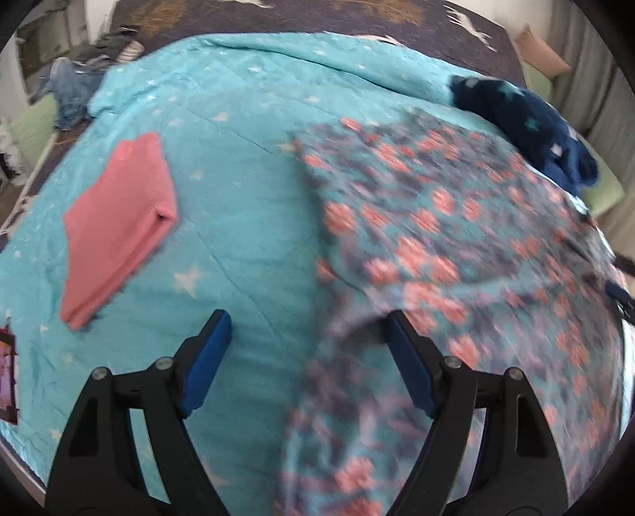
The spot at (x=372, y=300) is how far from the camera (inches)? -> about 4.3 in
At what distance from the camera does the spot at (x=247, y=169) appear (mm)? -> about 201 mm
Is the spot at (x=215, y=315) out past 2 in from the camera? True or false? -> true
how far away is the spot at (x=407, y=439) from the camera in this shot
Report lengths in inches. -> about 3.0 in
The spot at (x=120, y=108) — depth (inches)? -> about 17.4 in
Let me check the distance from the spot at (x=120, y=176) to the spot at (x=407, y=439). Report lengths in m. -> about 0.389 m
